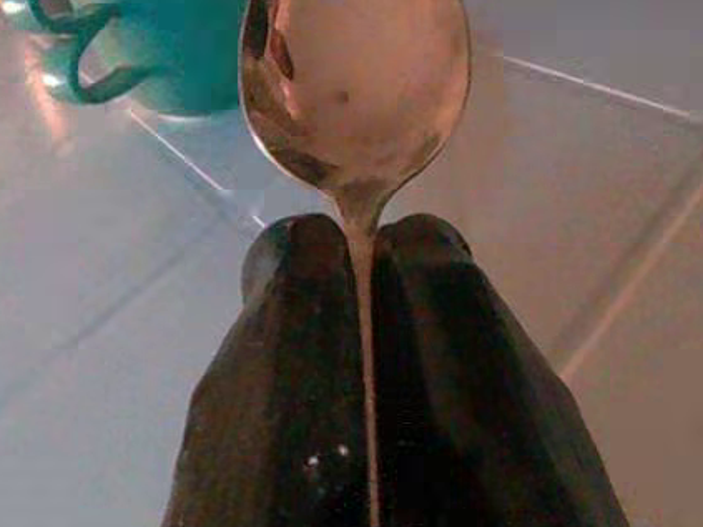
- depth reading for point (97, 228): 8.2 inches.
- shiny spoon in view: Yes.
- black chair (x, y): Not found.
